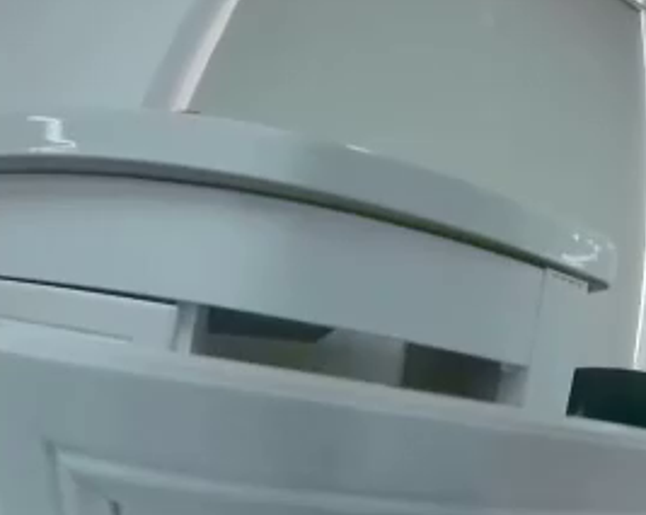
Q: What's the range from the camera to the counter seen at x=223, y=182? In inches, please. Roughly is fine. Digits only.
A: 12
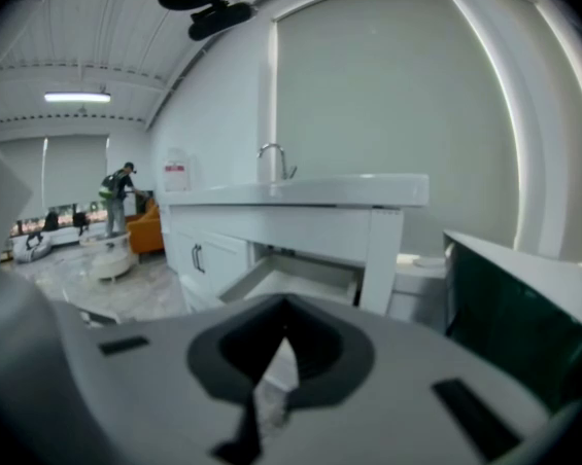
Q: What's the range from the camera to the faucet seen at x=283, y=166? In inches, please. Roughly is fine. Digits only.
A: 30
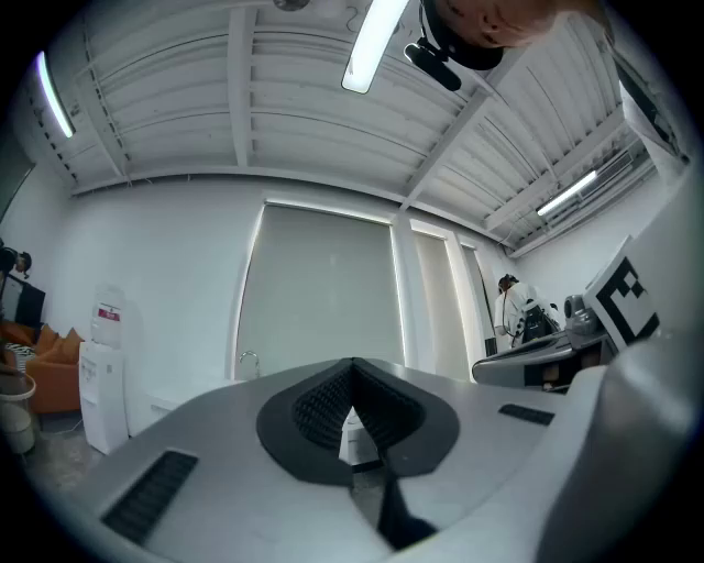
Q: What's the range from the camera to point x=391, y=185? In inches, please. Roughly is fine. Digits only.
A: 73
